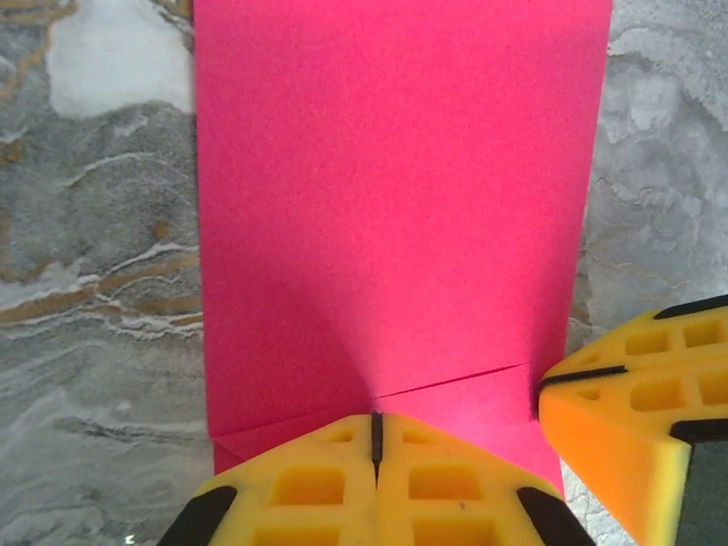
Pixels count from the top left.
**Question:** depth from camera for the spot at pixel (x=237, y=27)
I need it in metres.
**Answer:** Roughly 0.07 metres.

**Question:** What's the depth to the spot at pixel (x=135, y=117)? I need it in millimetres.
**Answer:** About 64 millimetres from the camera.

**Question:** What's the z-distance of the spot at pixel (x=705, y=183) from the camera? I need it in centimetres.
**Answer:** 15 centimetres or so.

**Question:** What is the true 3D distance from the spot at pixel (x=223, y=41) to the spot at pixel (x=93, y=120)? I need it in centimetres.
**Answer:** Roughly 2 centimetres.

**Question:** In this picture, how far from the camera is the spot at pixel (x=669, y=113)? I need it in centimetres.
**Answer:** Around 13 centimetres.

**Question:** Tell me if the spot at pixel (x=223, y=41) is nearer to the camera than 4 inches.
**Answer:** yes

